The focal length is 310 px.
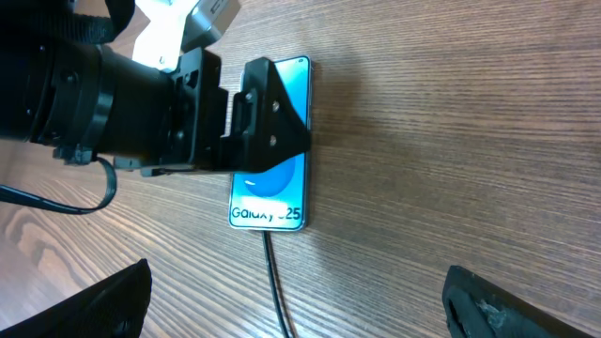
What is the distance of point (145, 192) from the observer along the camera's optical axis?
14.32 inches

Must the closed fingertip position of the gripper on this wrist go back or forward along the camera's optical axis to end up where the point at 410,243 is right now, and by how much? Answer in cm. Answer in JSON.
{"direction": "forward", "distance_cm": 9.5}

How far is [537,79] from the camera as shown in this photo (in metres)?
0.170

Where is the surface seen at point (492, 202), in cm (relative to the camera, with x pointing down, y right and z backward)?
(1.9, 11.0, -17.0)

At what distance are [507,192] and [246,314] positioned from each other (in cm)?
20.5

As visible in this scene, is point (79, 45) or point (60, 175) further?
point (60, 175)

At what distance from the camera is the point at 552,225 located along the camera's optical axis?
0.154 m

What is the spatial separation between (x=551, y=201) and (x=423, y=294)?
0.084 meters

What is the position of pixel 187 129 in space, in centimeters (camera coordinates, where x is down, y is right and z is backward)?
(-2.0, -5.7, -15.7)

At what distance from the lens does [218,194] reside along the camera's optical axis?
0.293 metres

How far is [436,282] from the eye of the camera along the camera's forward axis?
177mm

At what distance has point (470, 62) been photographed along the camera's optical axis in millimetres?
192

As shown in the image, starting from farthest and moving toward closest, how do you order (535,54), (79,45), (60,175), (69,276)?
1. (60,175)
2. (69,276)
3. (535,54)
4. (79,45)

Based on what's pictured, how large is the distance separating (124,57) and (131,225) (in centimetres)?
27.0

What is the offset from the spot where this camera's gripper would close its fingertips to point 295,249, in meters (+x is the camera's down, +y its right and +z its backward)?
(0.027, -0.001, -0.139)

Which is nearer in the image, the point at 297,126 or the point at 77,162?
the point at 77,162

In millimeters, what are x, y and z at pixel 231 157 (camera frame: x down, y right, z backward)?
(-6, -36, -165)

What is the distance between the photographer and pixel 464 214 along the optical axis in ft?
0.579

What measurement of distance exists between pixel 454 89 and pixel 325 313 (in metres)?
0.172

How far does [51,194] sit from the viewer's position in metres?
0.527

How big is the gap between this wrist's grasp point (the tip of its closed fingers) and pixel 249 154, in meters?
0.081

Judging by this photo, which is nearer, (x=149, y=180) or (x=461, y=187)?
(x=461, y=187)

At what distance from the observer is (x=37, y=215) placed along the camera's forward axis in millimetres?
544

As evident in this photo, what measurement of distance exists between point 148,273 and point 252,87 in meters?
0.109

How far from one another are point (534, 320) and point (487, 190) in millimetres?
128

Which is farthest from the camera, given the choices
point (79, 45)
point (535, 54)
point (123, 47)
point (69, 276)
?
point (123, 47)

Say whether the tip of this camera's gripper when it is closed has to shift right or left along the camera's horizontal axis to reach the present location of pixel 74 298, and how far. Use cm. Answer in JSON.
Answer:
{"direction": "left", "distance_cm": 5.1}
